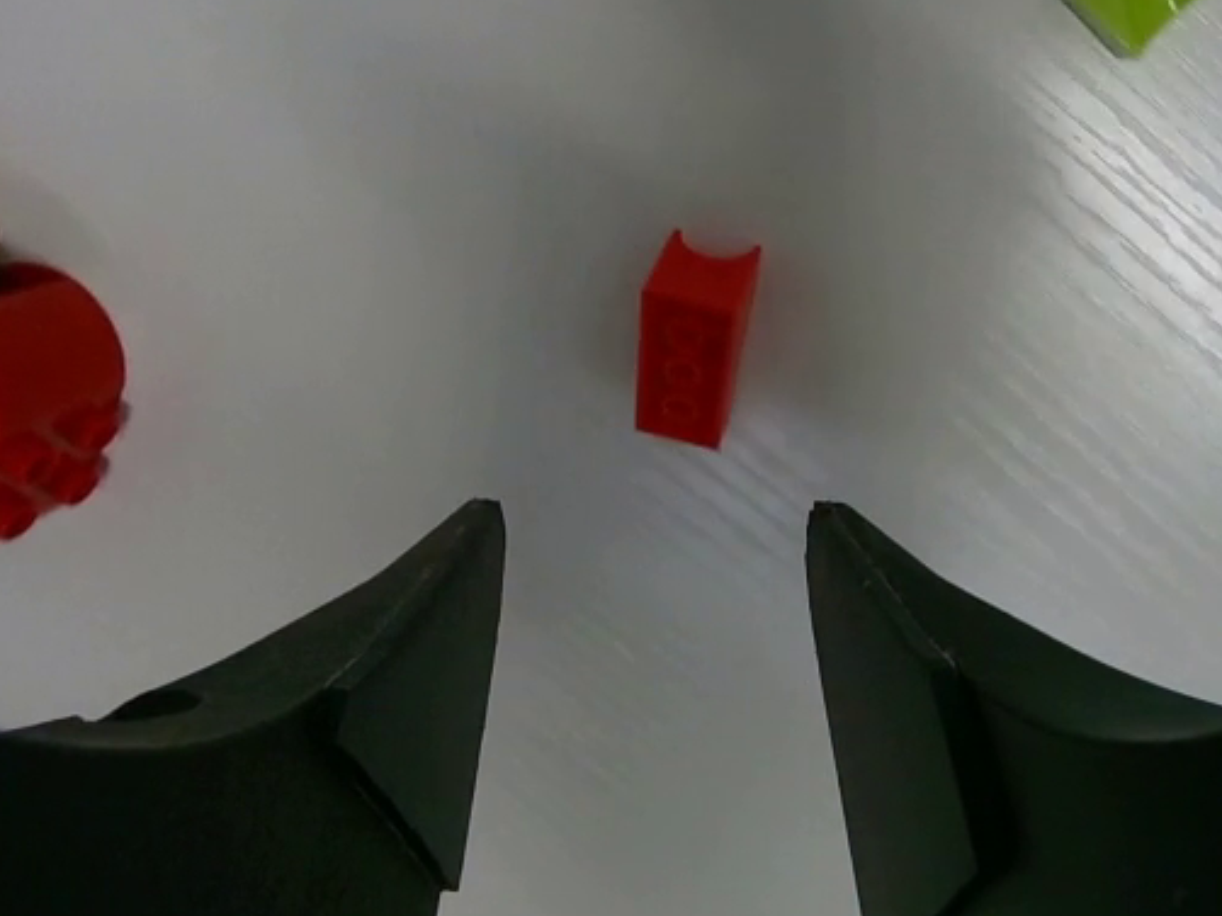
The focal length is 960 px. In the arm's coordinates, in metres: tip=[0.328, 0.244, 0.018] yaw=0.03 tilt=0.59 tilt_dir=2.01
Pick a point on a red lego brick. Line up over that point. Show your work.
Red lego brick: pixel (698, 295)
Where the gripper would land: (699, 445)
Error right in the picture ≈ 0.003 m
Error up in the picture ≈ 0.033 m
Picture right, in the arm's axes = (cos(yaw), sin(yaw)) = (cos(0.03), sin(0.03)) = (1.000, 0.030)
Picture up, in the arm's axes = (-sin(yaw), cos(yaw)) = (-0.030, 1.000)
Move = error right * picture right + error up * picture up = 0.003 * (1.000, 0.030) + 0.033 * (-0.030, 1.000) = (0.002, 0.033) m
Goal = tip + move = (0.328, 0.244) + (0.002, 0.033) = (0.330, 0.277) m
Distance to move = sqrt(0.002^2 + 0.033^2) = 0.033 m
Lined up before the move (within 0.02 m)? 0.033 >= 0.02, so no
